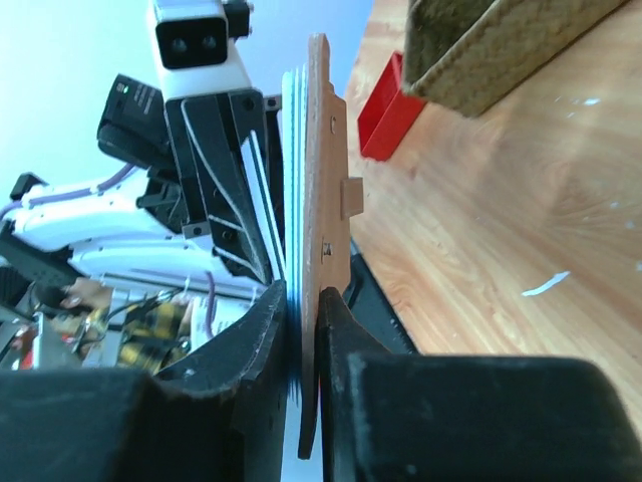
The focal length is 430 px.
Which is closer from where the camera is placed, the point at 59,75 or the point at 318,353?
the point at 318,353

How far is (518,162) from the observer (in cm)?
28.7

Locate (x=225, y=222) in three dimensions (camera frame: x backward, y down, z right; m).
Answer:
(-0.281, -0.012, -0.062)

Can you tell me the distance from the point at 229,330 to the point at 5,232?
484 mm

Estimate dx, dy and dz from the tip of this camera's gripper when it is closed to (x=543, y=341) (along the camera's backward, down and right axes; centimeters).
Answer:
(-8.8, 3.9, 12.9)

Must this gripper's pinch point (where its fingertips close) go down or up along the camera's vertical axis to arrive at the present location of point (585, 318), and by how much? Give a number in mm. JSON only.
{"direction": "down", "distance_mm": 22}

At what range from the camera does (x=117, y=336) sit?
885mm

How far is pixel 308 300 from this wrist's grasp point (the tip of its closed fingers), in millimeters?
36

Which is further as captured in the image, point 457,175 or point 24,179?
point 24,179

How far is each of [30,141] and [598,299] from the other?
83.3 centimetres

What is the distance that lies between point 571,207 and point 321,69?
190mm

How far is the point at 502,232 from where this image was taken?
28.7cm

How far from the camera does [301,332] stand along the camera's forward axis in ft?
0.370

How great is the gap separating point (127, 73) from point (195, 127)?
20.92 inches

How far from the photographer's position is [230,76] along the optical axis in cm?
28.0

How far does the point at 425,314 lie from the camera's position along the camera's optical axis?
353mm

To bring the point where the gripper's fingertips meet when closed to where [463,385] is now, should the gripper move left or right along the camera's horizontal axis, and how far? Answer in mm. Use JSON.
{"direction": "right", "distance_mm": 16}

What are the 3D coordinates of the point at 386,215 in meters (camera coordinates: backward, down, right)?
(-0.463, -0.027, 0.071)

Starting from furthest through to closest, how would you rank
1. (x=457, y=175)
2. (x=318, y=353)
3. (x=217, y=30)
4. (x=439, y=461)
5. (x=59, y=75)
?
(x=59, y=75)
(x=457, y=175)
(x=217, y=30)
(x=318, y=353)
(x=439, y=461)

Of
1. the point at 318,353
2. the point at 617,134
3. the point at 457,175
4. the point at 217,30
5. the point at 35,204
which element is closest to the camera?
the point at 318,353

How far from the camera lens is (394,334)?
394 millimetres

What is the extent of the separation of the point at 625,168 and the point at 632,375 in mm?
99

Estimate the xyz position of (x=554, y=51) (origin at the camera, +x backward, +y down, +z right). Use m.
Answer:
(-0.264, -0.118, 0.145)

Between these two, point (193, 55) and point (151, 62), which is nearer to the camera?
point (193, 55)

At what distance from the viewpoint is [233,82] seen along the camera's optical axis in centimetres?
28.2

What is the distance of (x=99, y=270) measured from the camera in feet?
1.808

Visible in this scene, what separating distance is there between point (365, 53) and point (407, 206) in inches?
13.49
